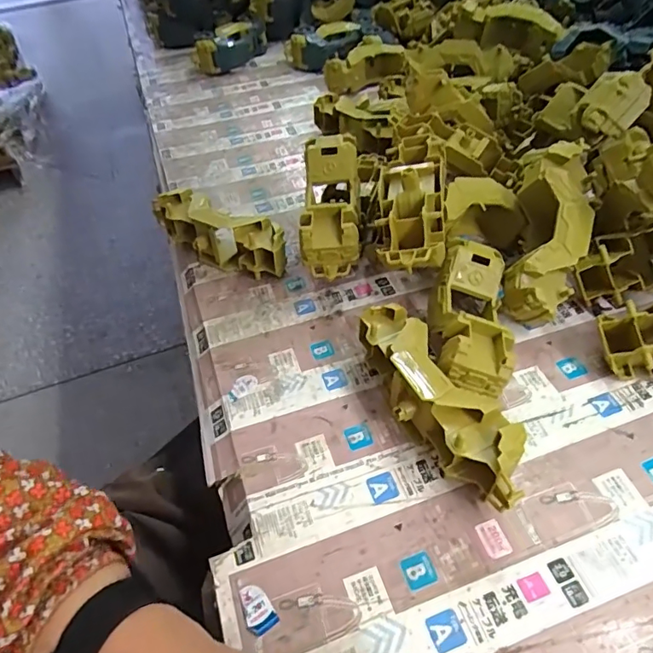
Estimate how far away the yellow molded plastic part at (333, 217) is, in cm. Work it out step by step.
Edge pixels: (328, 136), (330, 281)
Physical size: about 14.2 cm
Size in the image = sqrt((330 - 328)^2 + (281 - 136)^2) = 145 px
Focal length: about 500 px
Distance from the camera = focal length * physical size / size in the image = 500 * 14.2 / 145 = 49.0 cm
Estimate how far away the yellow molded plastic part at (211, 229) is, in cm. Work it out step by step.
Edge pixels: (152, 210), (286, 258)
Physical size: about 15.4 cm
Size in the image = sqrt((286 - 152)^2 + (258 - 210)^2) = 142 px
Distance from the camera = focal length * physical size / size in the image = 500 * 15.4 / 142 = 54.2 cm
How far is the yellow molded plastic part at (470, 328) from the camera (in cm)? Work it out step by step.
Edge pixels: (465, 239), (476, 393)
Physical size: about 12.9 cm
Size in the image = sqrt((476 - 465)^2 + (393 - 239)^2) = 154 px
Distance from the camera = focal length * physical size / size in the image = 500 * 12.9 / 154 = 41.9 cm
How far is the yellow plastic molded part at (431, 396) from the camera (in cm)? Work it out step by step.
Edge pixels: (359, 323), (522, 495)
Physical size: about 17.9 cm
Size in the image = sqrt((522 - 359)^2 + (495 - 323)^2) = 237 px
Distance from the camera = focal length * physical size / size in the image = 500 * 17.9 / 237 = 37.8 cm
